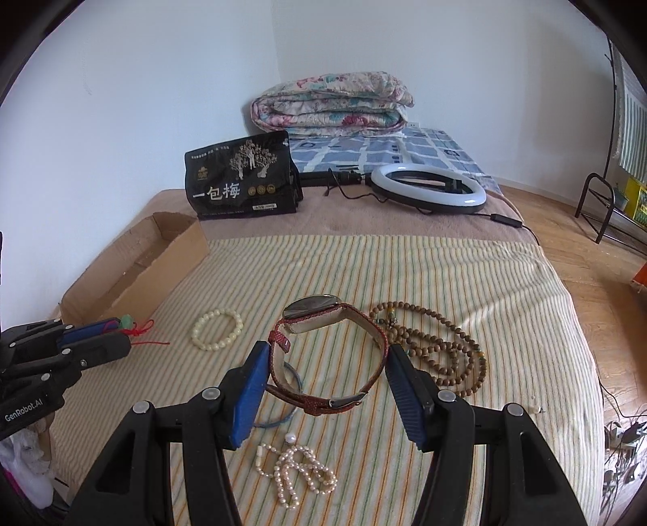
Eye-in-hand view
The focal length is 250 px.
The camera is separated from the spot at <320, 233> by 38.9 cm.
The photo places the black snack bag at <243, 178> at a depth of 42.5 cm.
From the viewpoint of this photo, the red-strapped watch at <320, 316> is 12.6 cm away.
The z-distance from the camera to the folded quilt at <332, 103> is 91.3 cm.
